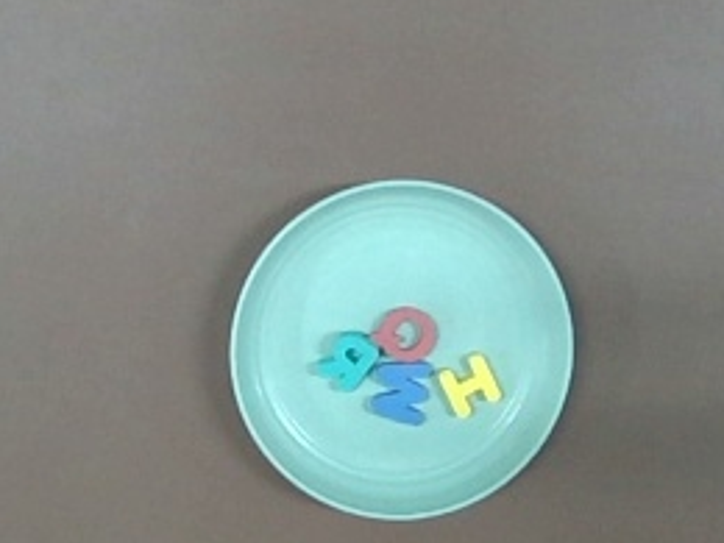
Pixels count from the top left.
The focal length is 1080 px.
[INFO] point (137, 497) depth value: 64.8 centimetres
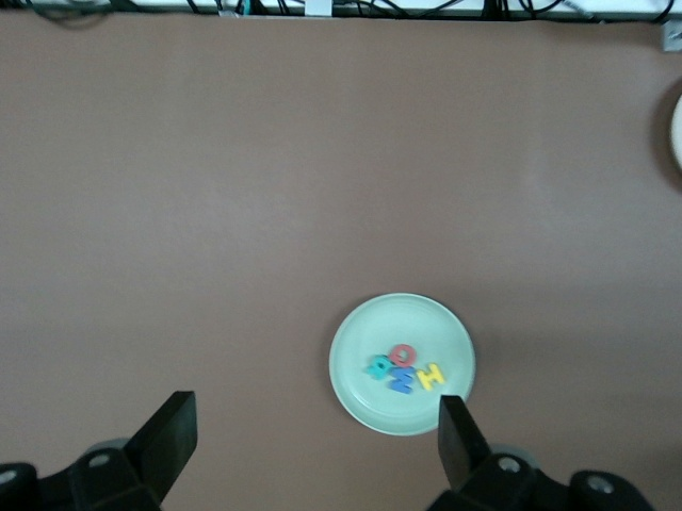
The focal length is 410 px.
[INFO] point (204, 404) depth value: 60.4 centimetres
